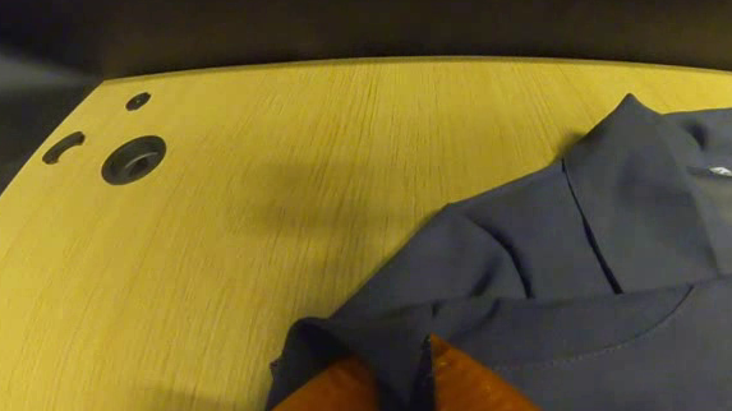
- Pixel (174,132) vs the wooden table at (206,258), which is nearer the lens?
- The wooden table at (206,258).
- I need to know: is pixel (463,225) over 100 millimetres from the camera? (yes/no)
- Yes.
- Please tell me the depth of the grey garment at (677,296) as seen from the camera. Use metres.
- Approx. 0.144 metres.
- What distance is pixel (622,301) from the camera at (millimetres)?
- Approx. 150 millimetres.
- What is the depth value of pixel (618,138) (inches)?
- Approx. 7.8 inches.
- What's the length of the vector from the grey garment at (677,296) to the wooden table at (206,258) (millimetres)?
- Approx. 231 millimetres.
